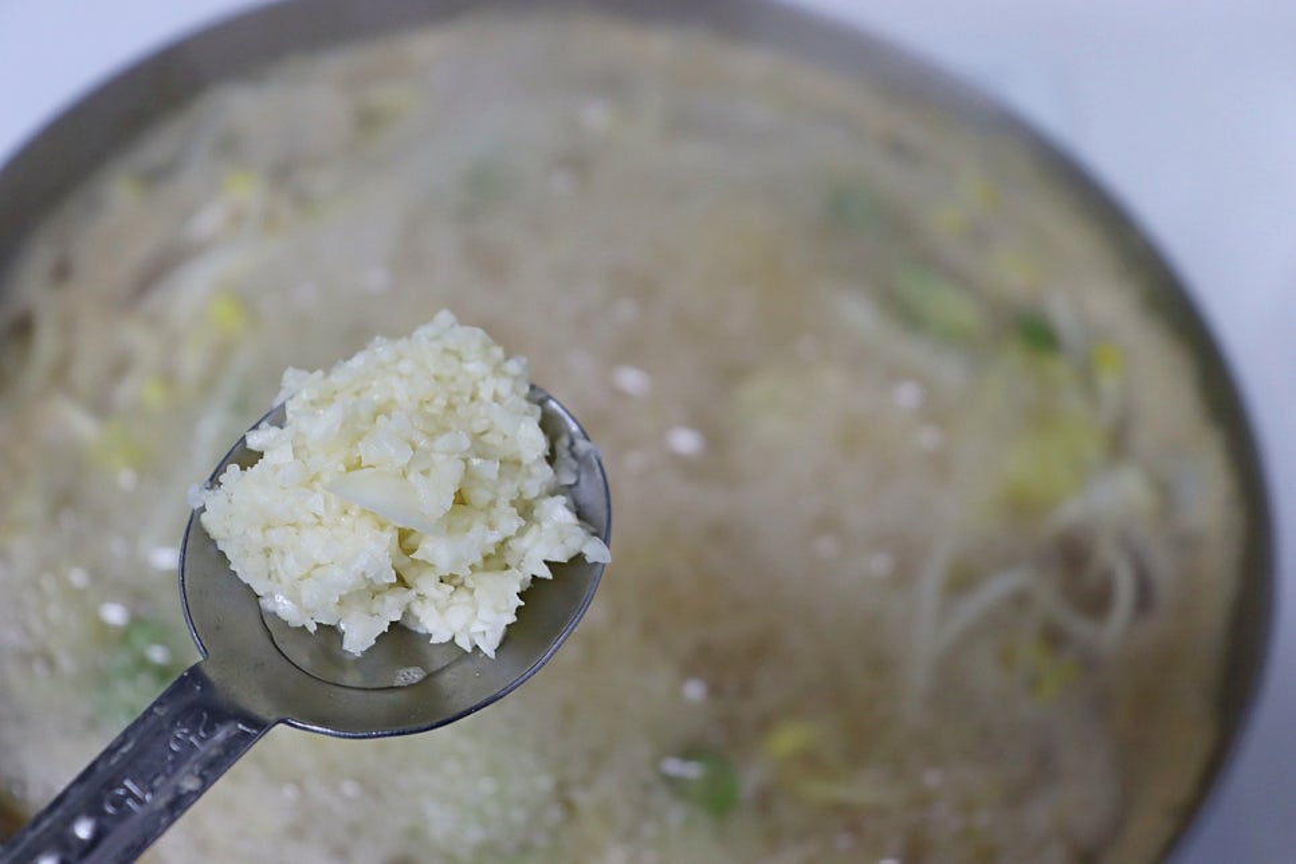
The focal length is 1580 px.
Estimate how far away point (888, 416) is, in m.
0.33
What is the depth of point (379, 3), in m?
0.35
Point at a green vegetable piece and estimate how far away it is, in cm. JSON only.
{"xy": [136, 670], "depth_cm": 27.1}
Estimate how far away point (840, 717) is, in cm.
29.4
